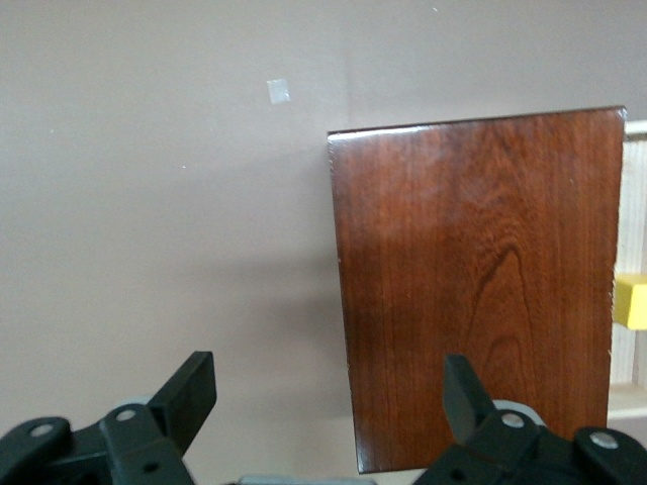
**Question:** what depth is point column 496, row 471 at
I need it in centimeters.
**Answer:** 8.0 cm

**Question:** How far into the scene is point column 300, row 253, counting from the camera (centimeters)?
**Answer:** 56.2 cm

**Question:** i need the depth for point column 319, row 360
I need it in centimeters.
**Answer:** 59.3 cm

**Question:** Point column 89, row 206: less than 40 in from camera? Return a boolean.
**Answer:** True

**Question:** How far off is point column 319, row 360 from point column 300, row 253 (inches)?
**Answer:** 6.6 in

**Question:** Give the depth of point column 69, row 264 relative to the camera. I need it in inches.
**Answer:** 22.2 in

